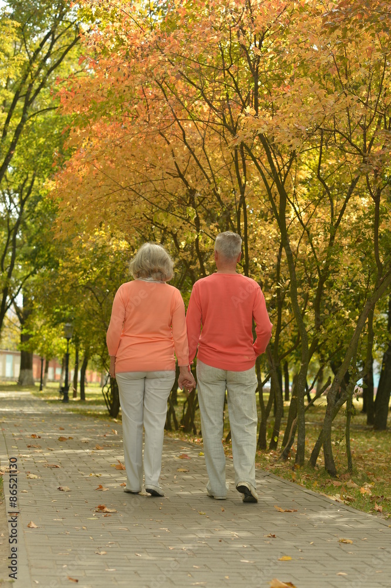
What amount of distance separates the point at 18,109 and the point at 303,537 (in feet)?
155

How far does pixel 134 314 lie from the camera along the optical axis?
1270 centimetres

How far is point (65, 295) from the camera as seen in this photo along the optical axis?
136 ft

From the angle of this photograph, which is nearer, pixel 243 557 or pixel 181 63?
pixel 243 557

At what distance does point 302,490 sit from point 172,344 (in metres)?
2.12

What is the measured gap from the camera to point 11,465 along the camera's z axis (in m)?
10.4

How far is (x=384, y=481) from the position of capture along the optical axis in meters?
17.7

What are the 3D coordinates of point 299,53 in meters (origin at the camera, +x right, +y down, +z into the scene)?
(1.13, -2.61, 15.78)

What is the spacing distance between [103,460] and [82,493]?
4.63 m

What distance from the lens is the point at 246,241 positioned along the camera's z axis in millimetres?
20312

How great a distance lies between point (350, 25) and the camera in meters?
15.3

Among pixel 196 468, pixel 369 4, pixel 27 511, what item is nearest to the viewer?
pixel 27 511

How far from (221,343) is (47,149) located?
3286 cm

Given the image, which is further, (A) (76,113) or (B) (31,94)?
(B) (31,94)

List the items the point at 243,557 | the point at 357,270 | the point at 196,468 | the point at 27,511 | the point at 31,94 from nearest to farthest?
the point at 243,557
the point at 27,511
the point at 196,468
the point at 357,270
the point at 31,94

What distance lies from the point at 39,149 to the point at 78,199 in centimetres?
2774

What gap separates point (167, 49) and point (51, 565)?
34.1 ft

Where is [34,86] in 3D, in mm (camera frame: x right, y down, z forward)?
(-5688, -7352, 51437)

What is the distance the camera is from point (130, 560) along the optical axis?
8672 millimetres

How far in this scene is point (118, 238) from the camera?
102ft

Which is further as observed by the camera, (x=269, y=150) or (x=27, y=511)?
(x=269, y=150)

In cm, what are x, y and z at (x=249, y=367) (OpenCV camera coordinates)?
(48, 65, 1273)

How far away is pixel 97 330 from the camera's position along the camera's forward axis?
130 feet
